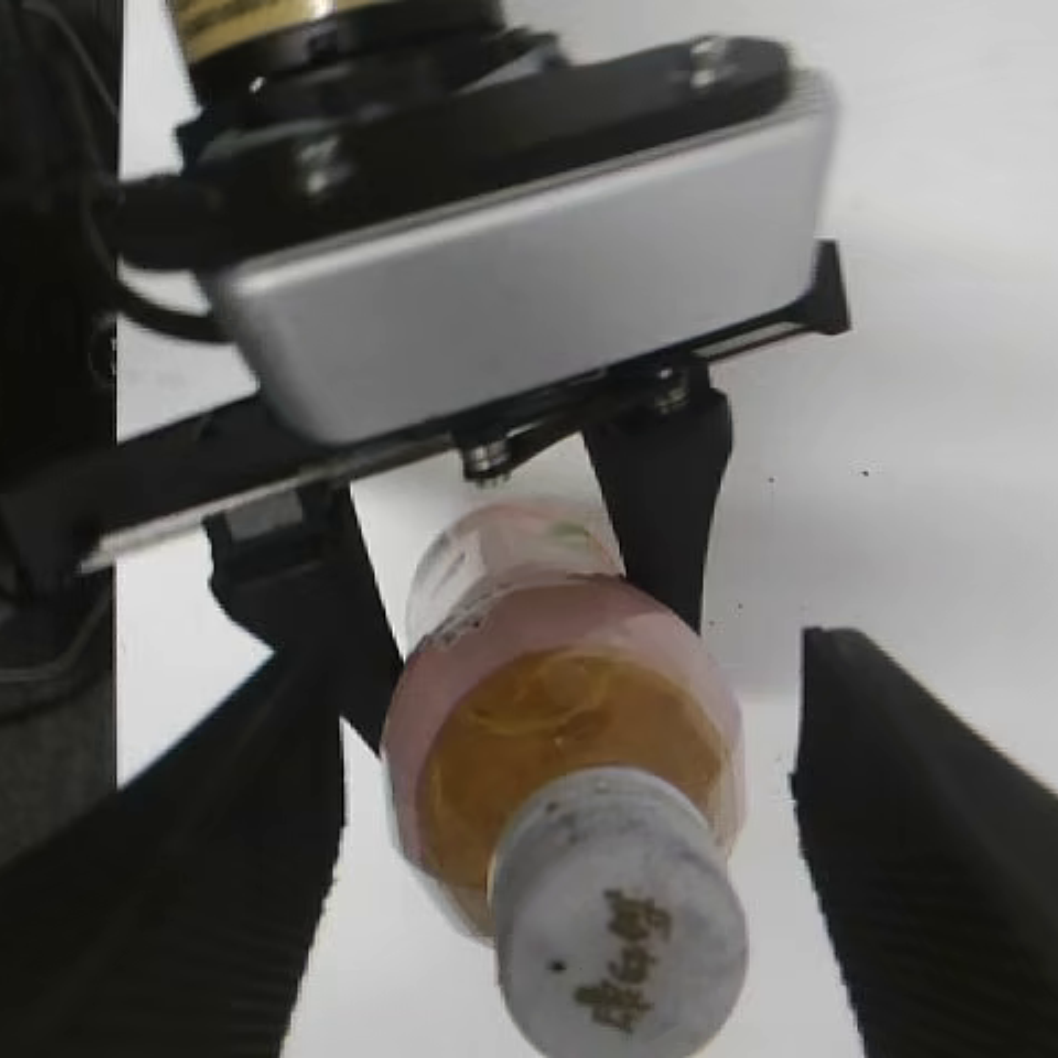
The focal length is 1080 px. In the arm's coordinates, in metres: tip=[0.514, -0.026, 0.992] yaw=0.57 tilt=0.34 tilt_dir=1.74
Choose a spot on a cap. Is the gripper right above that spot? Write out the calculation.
Cap: at (616, 926)
Going straight down, the gripper lands at: (530, 612)
Error right in the picture ~ 0.003 m
Error up in the picture ~ -0.021 m
Picture right, in the arm's axes = (cos(yaw), sin(yaw)) = (cos(0.57), sin(0.57)) = (0.842, 0.540)
Picture up, in the arm's axes = (-sin(yaw), cos(yaw)) = (-0.540, 0.842)
Move = error right * picture right + error up * picture up = 0.003 * (0.842, 0.540) + (-0.021) * (-0.540, 0.842) = (0.014, -0.016) m
New position = tip + move = (0.514, -0.026) + (0.014, -0.016) = (0.528, -0.042) m
Length of the move = sqrt(0.014**2 + (-0.016)**2) = 0.021 m
Lined up (within 0.02 m)? 0.021 >= 0.02, so no
